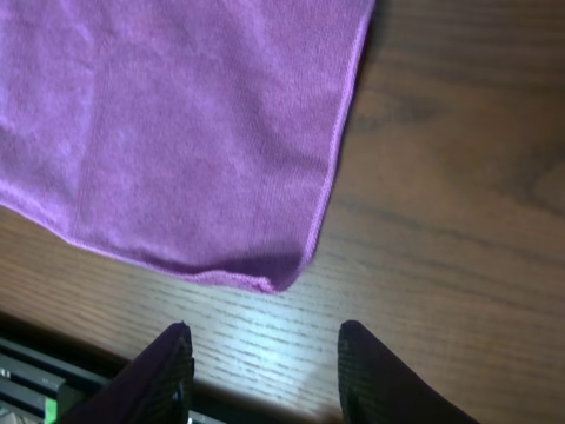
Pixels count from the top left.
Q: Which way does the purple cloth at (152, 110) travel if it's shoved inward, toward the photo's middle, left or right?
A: Right
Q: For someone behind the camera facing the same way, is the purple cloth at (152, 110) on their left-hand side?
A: Yes
